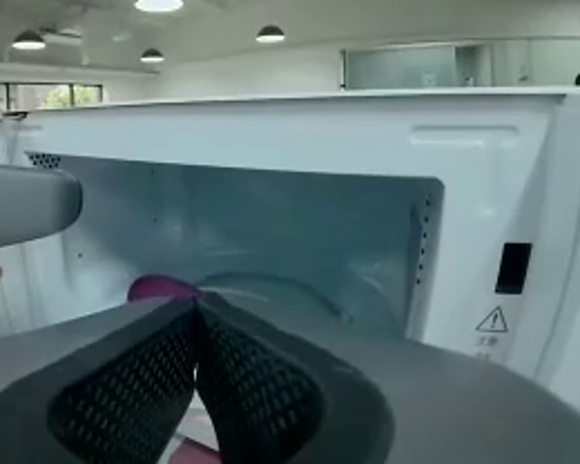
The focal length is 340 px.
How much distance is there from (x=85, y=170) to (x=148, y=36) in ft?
19.059

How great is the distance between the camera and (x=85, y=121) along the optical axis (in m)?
0.178

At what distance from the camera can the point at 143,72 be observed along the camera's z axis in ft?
16.507

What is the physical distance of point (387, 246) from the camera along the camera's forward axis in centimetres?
40.7

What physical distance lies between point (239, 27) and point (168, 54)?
1.370 meters

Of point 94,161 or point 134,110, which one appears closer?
point 134,110

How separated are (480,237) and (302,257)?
1.031 ft

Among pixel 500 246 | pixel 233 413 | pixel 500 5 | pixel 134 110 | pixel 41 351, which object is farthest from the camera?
pixel 500 5

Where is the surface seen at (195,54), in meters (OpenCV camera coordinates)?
(-1.556, -3.005, 5.046)

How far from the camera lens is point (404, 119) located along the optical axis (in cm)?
13.2

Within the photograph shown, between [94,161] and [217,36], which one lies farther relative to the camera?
[217,36]

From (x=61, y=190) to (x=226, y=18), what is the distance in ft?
19.452

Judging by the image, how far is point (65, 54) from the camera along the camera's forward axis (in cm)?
391.9

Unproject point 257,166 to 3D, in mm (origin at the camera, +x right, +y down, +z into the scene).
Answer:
(-15, -30, 156)

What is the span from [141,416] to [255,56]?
585.4 centimetres

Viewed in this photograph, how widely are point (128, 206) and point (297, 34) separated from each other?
5448 millimetres

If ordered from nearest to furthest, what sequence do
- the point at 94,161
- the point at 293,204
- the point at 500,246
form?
the point at 500,246, the point at 94,161, the point at 293,204

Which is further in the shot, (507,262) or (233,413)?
(507,262)

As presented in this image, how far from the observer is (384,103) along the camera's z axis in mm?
131

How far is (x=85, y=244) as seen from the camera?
1.024 feet

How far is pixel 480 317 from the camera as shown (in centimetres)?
15.3

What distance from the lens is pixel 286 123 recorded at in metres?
0.145

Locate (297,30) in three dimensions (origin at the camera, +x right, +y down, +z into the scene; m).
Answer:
(0.253, -3.175, 4.811)
